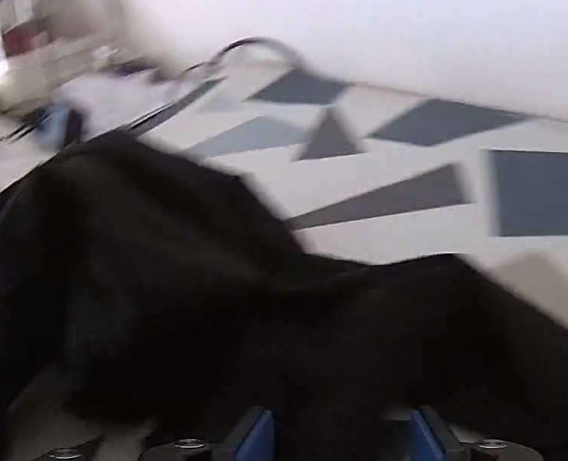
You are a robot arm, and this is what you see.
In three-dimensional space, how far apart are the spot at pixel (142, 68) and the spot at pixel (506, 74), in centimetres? approx. 52.0 cm
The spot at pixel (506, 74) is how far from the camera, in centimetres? approx. 46.8 cm
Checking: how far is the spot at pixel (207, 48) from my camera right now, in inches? approx. 28.6 in
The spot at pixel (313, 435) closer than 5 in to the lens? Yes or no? no
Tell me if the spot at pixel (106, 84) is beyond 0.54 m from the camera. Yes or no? yes
